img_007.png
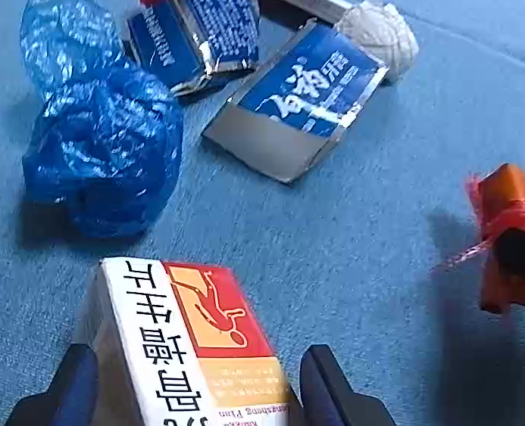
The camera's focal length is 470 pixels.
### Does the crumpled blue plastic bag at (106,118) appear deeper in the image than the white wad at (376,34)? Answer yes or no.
No.

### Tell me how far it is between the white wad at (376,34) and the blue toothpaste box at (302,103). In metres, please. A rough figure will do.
0.09 metres.

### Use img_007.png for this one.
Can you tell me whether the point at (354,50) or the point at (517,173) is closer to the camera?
The point at (517,173).

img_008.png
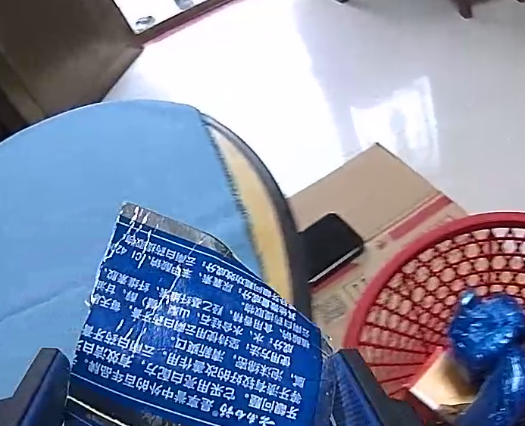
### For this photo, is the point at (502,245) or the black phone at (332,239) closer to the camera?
The point at (502,245).

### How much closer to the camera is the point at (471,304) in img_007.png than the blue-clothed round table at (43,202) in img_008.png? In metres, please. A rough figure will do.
0.27 metres.

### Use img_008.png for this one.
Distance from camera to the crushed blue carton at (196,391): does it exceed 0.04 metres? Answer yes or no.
Yes.

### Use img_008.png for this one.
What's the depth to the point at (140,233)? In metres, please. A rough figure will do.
0.11 metres.

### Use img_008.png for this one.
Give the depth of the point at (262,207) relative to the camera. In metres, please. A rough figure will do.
0.35 metres.

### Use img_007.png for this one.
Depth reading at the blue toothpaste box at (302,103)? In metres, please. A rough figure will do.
0.22 metres.

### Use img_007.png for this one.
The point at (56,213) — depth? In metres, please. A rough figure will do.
0.21 metres.

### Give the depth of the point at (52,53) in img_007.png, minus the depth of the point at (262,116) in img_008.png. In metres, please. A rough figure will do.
-1.42 metres.

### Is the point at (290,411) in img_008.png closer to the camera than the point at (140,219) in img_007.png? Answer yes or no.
Yes.

